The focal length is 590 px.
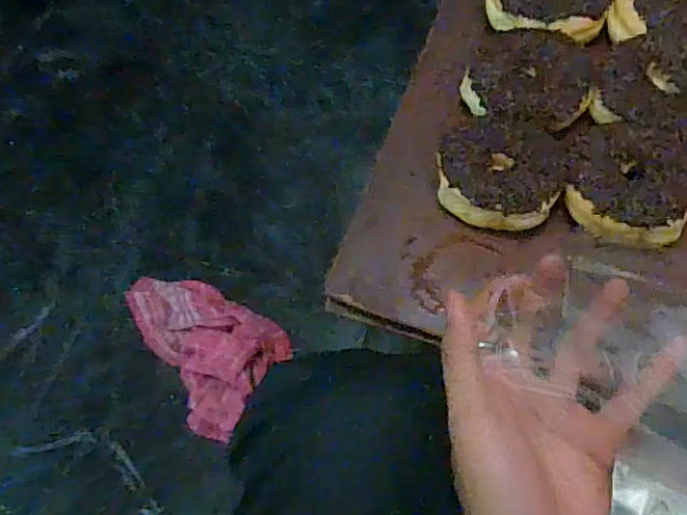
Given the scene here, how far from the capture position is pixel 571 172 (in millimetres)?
401

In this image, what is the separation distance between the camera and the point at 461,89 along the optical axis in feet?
1.522

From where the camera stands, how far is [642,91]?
1.405ft

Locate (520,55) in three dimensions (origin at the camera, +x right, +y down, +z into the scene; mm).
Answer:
(136, -156, 450)

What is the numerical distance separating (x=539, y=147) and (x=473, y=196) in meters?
0.065

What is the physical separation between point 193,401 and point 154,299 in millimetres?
167

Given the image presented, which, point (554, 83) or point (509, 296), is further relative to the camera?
point (554, 83)

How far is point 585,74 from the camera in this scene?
1.436 ft

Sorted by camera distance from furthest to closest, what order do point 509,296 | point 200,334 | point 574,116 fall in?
point 200,334, point 574,116, point 509,296

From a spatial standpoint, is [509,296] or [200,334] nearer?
[509,296]

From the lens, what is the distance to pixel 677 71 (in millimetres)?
430

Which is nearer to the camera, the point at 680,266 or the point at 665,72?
the point at 680,266

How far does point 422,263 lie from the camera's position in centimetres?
42.3

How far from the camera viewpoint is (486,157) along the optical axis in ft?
1.386

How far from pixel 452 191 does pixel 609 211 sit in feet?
0.345

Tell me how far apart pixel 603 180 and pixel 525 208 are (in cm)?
5.8

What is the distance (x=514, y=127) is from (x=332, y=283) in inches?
6.97

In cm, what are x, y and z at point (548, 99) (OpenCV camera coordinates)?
(15.3, -11.8, 43.5)

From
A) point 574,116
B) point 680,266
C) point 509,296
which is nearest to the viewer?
point 509,296

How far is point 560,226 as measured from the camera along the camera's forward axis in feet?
1.358

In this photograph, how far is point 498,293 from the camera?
0.307 meters

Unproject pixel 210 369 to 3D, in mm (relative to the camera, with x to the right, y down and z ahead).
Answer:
(-170, 143, 774)
